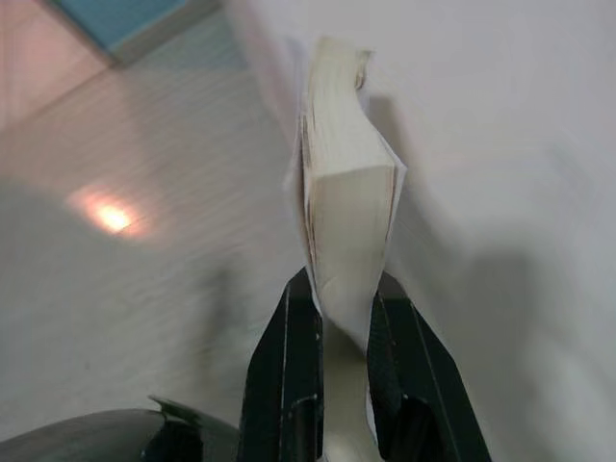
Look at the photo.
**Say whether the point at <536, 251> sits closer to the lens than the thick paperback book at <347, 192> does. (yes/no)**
no

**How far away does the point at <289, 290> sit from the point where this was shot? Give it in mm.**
78 mm

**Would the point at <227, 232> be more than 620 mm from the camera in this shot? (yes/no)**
yes

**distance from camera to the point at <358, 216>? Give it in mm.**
71 mm

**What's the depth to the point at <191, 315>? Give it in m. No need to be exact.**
0.85 m

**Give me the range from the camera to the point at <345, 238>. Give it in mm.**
72 mm

